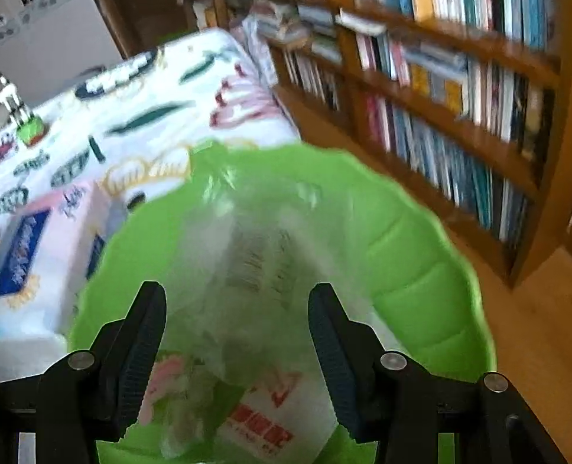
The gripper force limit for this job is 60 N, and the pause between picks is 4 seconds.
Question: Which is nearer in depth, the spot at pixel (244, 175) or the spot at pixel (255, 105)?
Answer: the spot at pixel (244, 175)

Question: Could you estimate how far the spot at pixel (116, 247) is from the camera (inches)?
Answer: 7.2 inches

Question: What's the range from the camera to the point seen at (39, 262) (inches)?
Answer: 6.9 inches

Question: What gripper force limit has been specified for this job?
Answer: The specified gripper force limit is 60 N.

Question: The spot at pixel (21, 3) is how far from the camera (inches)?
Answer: 89.6 inches

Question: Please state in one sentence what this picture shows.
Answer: The picture shows a robot gripper with two dark fingers at a translucent, crinkled item above a bright green container, with a patterned cloth and bookshelves behind it.

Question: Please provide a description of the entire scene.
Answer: Two dark gripper fingers reach in from the bottom of the view towards a translucent, crinkled item over a bright green container that holds a few other items. To the left, a white cloth with a floral pattern covers a surface, and a pale box-like object with a blue area rests near the container. Wooden shelves filled with books stand in the background above a brown floor.

